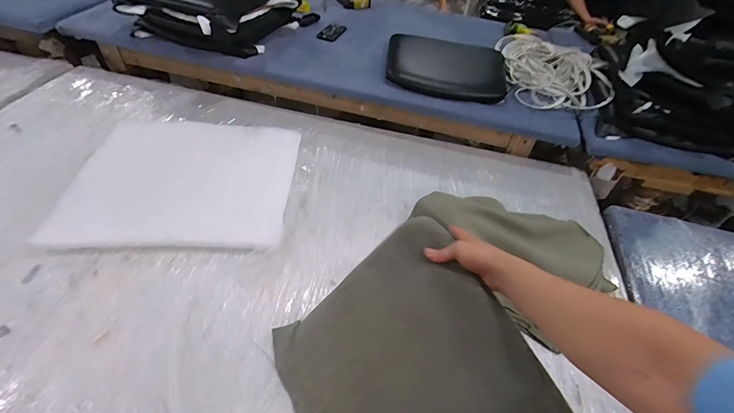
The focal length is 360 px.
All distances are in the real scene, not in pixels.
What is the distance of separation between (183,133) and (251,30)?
1.657 feet

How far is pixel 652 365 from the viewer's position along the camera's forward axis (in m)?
0.339

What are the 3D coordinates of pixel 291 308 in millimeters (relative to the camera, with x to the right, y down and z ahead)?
(-175, 238, 840)

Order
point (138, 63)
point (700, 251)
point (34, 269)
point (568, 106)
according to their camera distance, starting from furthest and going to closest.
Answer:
point (138, 63) > point (568, 106) > point (700, 251) > point (34, 269)

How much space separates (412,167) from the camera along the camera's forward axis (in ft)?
3.998

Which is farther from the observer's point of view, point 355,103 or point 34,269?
point 355,103

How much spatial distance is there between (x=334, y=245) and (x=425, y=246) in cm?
40.6

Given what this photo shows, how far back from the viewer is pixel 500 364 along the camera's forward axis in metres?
0.470

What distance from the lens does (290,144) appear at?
1227mm

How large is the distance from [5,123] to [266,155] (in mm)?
833

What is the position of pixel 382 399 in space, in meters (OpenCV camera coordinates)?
(0.023, 0.295, 0.546)

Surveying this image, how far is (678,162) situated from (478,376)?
1180 mm

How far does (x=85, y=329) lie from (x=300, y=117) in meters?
0.880

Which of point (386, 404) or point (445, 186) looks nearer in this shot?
point (386, 404)

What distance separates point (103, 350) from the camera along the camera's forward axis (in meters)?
0.740

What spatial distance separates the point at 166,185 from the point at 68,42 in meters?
0.961

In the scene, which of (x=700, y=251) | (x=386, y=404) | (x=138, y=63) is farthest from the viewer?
(x=138, y=63)

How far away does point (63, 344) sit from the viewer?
0.751 metres

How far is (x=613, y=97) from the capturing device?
1.227 meters

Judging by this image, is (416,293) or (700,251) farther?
(700,251)

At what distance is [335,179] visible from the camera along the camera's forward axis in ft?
3.736

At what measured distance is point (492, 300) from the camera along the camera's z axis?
0.538 meters

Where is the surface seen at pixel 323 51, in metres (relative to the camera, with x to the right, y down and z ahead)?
(-0.174, -0.630, 1.474)
